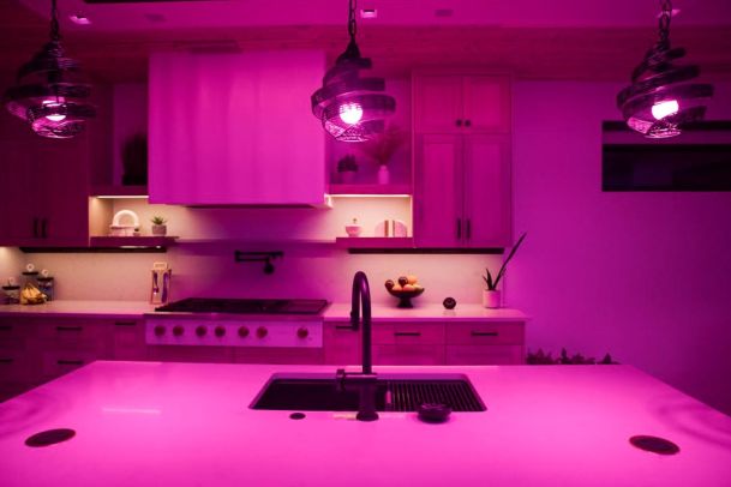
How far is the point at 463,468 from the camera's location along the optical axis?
44.2 inches

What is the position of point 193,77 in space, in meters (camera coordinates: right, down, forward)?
(-1.25, -1.21, 3.57)

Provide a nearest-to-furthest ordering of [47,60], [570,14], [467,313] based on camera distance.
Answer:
[47,60] < [570,14] < [467,313]

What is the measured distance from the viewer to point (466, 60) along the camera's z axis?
357cm

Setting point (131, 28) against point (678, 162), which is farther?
point (678, 162)

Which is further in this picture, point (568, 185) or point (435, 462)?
point (568, 185)

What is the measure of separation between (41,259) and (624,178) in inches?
194

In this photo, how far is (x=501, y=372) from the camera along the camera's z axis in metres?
1.92

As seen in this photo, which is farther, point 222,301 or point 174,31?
point 222,301

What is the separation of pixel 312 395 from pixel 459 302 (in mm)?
2378

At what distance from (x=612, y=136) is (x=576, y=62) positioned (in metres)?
0.79

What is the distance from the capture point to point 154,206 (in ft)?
13.4

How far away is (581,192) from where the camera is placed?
13.1 ft

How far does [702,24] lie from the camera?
9.89 ft

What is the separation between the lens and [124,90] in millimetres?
4102

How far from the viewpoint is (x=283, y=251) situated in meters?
4.03

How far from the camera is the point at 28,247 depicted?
411 centimetres

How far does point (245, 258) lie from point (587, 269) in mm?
2795

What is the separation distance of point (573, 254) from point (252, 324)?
259 centimetres

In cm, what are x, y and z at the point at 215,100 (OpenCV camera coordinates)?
(-109, -104, 357)

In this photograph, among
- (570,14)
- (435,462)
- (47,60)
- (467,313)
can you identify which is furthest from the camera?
(467,313)

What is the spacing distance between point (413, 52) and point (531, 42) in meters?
0.78

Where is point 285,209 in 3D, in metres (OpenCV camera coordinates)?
(-0.65, -0.28, 3.99)
